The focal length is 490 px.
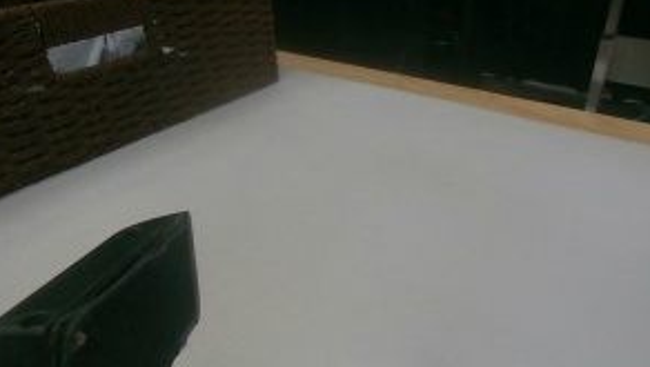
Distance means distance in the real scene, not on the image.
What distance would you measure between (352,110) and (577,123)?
0.745 ft

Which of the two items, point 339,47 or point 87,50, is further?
point 339,47

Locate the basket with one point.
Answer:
(74,83)

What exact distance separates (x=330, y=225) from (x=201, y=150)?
161 mm

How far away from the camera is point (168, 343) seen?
0.254 feet

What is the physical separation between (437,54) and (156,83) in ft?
5.069

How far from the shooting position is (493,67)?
208.5 centimetres

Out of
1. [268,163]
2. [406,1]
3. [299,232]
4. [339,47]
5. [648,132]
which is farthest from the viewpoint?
[339,47]

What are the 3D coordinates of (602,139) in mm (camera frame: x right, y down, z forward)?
(237, -39, 392)

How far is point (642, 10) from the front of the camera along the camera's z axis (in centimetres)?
155.8

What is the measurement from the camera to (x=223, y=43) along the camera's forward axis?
0.484 meters

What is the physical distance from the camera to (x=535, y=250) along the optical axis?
0.276 metres

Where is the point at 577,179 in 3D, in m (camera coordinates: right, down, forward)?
(0.186, -0.004, 0.340)

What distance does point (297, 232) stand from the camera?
0.312 metres

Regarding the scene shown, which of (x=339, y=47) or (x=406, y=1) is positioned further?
(x=339, y=47)

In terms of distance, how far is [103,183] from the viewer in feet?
1.260

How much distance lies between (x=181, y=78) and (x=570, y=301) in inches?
14.72

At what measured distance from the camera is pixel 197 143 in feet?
1.425
